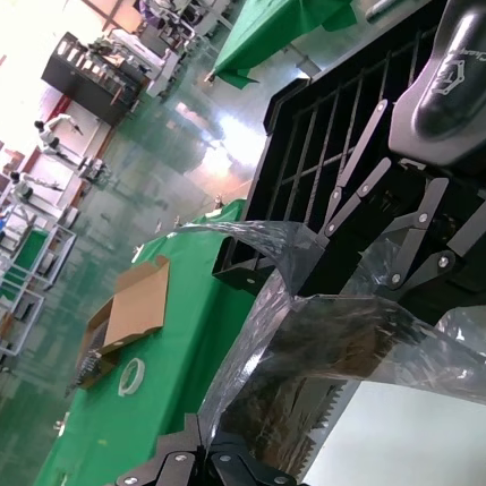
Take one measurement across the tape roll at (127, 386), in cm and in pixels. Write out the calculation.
Physical span: about 9.4 cm
Edges: (122, 396), (140, 360)
Span in the image = sqrt((140 - 122)^2 + (396 - 360)^2) = 40 px
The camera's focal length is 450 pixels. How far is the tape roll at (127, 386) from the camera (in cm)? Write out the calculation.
Depth = focal length * physical span / span in the image = 450 * 9.4 / 40 = 105.8 cm
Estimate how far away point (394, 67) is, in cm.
53.4
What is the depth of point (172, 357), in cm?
95.6
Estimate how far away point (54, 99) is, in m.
7.81
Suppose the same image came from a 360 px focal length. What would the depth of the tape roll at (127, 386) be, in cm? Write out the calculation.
Depth = focal length * physical span / span in the image = 360 * 9.4 / 40 = 84.6 cm
